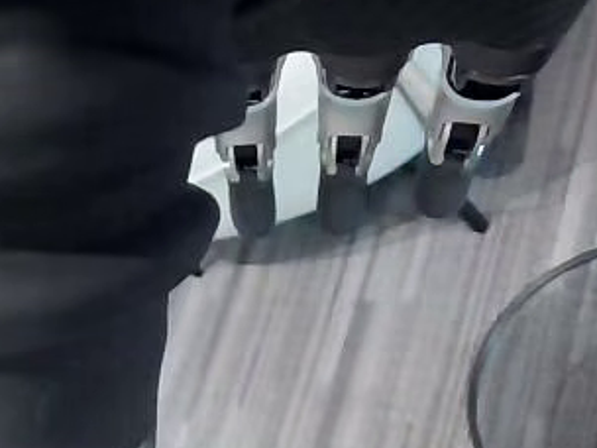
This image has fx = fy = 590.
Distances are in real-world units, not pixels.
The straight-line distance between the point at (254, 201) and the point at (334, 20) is 10.4 cm.
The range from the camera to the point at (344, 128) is 15.9 cm.
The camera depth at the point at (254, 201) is 19.1 cm.
